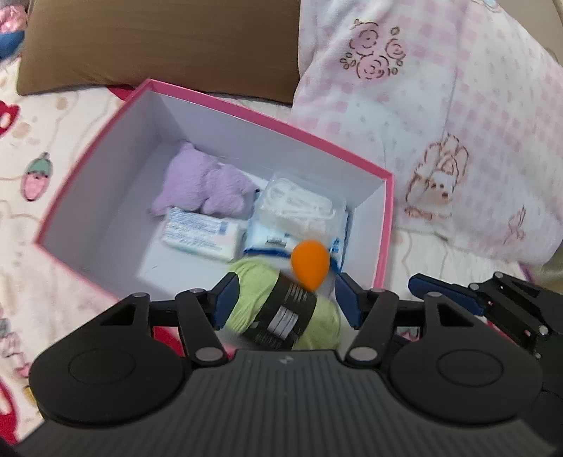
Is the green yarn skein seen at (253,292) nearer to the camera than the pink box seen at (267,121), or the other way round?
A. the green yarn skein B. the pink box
A
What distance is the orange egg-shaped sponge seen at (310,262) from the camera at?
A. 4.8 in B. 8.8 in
B
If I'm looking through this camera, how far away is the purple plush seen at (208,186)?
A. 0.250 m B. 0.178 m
A
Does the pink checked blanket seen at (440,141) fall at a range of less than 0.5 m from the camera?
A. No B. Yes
B
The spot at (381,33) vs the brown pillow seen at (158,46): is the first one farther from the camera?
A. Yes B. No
B
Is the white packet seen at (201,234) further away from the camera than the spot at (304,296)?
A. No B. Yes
B
